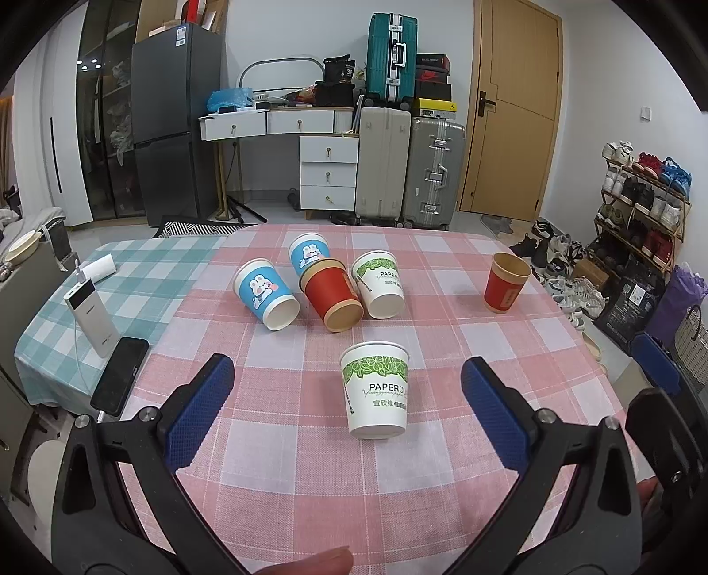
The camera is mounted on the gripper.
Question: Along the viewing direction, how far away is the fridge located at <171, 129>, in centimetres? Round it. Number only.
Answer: 148

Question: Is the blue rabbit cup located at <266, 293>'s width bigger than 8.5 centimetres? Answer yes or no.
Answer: no

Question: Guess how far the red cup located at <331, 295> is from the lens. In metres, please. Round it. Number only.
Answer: 0.38

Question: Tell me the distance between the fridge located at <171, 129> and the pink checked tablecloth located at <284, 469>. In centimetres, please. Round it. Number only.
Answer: 220

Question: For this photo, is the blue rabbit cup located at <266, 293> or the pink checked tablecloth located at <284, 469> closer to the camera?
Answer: pink checked tablecloth

